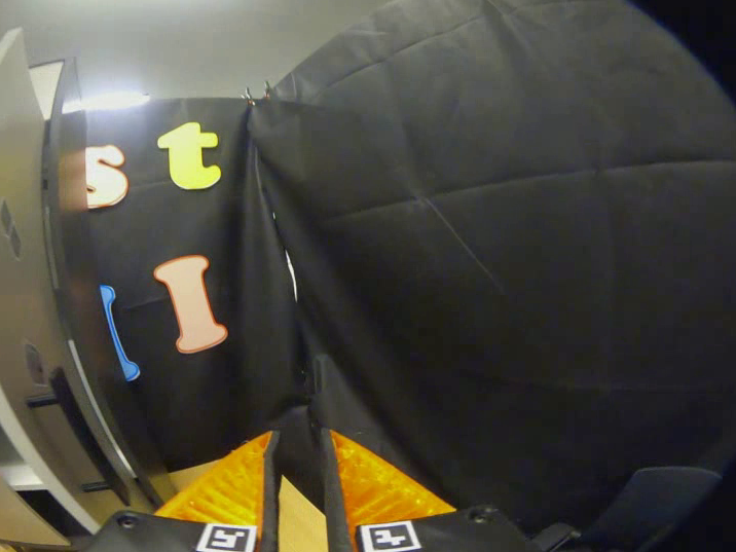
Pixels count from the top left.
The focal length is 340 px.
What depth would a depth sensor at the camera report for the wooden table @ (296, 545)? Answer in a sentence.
The camera is 45.6cm from the wooden table @ (296, 545).
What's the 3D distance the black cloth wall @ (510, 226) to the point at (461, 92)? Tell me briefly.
Somewhere around 28.0cm.
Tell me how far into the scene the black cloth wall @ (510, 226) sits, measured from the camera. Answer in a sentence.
I'd estimate 50.7cm.
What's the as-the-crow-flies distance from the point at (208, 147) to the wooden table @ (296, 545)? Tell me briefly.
Roughly 133.0cm.
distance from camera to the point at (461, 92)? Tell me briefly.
About 49.0cm from the camera.
